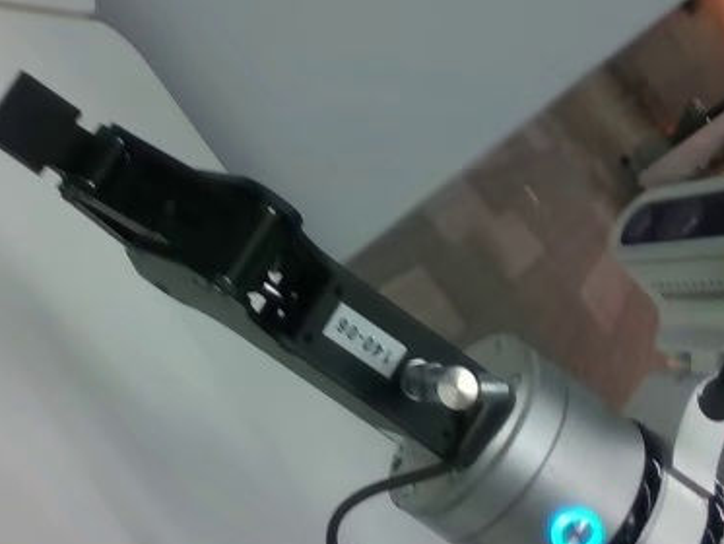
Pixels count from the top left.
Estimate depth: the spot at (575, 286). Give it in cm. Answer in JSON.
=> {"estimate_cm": 398.8}
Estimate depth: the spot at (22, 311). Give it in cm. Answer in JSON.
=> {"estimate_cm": 42.2}
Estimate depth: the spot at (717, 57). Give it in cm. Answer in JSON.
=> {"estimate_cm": 635.0}
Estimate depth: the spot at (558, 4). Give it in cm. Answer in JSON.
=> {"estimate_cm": 62.0}
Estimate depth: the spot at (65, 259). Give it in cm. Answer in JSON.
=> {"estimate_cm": 46.8}
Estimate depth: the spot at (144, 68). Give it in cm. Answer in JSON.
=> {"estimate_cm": 66.2}
